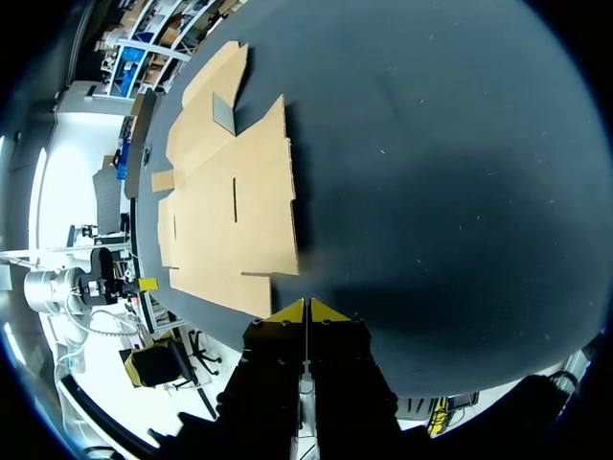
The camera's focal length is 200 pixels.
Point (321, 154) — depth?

13.1cm

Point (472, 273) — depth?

8.0cm

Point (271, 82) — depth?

15.8cm

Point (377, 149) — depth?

10.9cm

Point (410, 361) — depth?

9.7cm

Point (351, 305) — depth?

12.1cm

